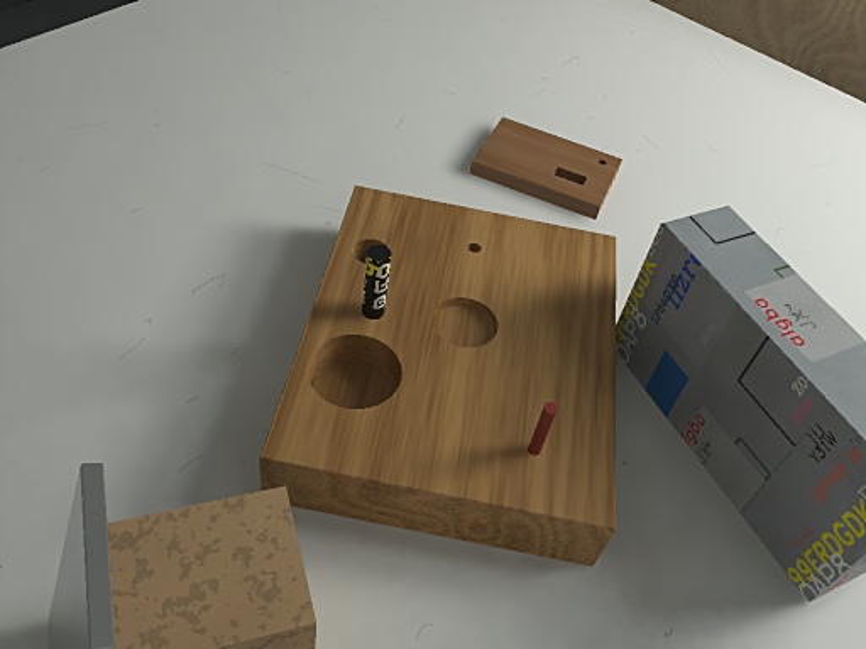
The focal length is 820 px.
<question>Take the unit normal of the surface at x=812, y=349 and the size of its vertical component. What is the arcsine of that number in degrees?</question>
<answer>90°</answer>
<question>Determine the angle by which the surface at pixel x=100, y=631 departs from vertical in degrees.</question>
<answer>74°</answer>
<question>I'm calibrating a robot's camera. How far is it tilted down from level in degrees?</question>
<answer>48°</answer>
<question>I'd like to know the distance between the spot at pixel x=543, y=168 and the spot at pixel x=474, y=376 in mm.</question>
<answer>189 millimeters</answer>
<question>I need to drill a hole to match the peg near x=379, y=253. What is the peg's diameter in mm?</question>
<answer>10 millimeters</answer>
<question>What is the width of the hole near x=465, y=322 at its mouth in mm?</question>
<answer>30 millimeters</answer>
